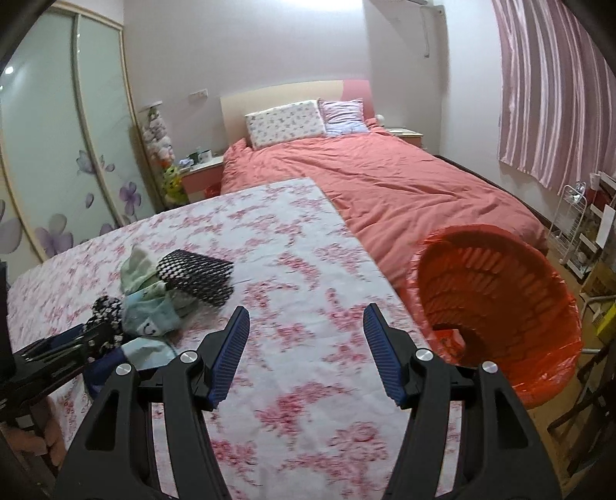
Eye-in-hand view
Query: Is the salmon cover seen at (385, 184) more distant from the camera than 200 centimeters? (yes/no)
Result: No.
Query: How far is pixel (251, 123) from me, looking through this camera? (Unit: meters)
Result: I'd estimate 1.801 meters.
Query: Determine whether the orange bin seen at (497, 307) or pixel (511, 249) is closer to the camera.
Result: Pretty sure it's pixel (511, 249).
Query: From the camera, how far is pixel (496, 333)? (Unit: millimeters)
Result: Around 326 millimeters.
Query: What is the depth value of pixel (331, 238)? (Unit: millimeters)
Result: Estimated at 316 millimeters.
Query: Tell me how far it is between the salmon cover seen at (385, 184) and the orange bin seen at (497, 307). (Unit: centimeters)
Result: Best guess: 85.6 centimeters.
